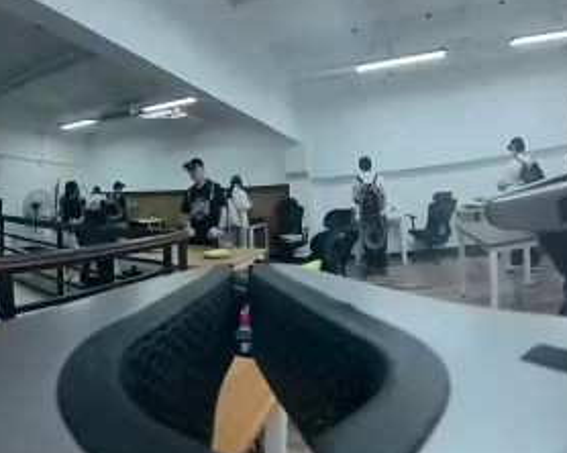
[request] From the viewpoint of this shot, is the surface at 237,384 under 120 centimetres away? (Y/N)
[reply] Y
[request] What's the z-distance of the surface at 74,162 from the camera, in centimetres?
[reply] 482.8 centimetres
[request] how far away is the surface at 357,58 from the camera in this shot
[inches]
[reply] 167.7 inches
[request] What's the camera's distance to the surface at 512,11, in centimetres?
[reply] 331.3 centimetres
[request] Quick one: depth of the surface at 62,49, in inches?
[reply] 118.6 inches
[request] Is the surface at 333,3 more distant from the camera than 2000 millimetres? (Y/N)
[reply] Y
